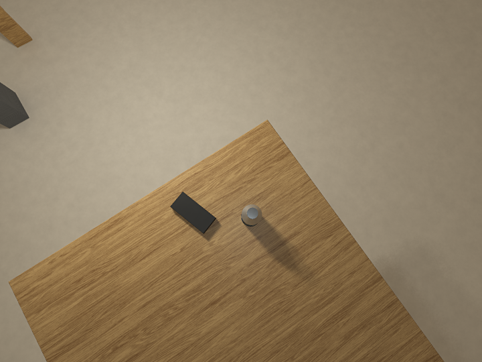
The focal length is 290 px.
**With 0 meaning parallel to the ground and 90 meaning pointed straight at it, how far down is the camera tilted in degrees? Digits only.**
78

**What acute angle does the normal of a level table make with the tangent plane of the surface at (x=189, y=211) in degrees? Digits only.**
90

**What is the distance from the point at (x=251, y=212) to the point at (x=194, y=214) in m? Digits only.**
0.198

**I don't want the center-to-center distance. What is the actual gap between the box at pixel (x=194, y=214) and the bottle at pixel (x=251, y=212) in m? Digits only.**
0.077

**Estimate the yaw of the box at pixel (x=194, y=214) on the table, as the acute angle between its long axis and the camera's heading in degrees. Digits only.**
56

